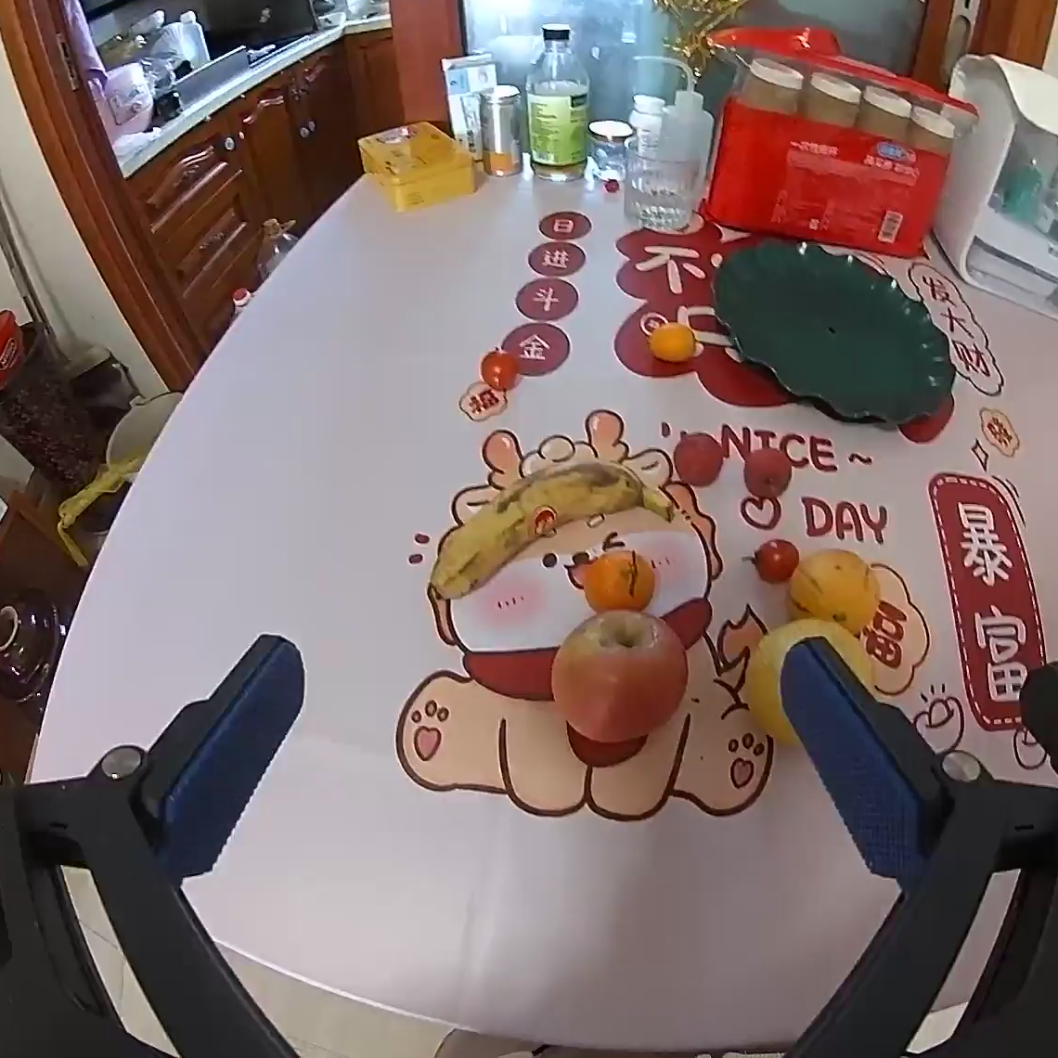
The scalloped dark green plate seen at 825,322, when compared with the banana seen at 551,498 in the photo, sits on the right.
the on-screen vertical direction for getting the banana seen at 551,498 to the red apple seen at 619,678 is down
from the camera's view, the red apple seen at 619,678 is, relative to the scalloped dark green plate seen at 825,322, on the left.
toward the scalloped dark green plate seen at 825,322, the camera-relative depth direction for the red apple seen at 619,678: farther
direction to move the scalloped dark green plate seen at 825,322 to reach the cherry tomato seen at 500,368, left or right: left
